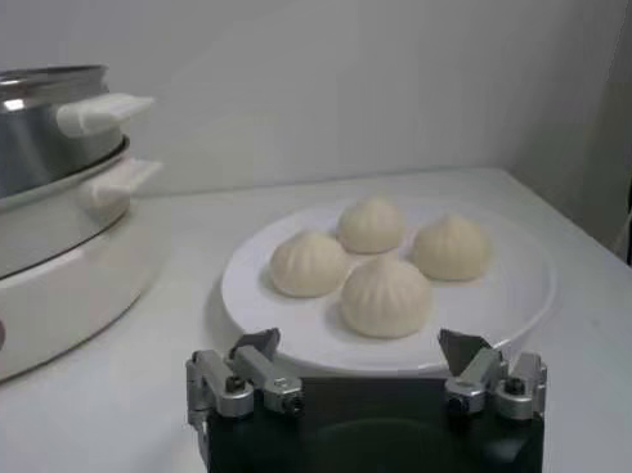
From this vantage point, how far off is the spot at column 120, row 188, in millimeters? The depth is 381 mm.
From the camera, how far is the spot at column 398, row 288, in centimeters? That's 33.6 cm.
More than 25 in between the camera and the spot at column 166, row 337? nope
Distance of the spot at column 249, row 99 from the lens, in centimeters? 67.1 cm or so.
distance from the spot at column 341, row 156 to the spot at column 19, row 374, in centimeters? About 52.2 cm, straight-line.
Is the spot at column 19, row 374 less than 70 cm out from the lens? yep
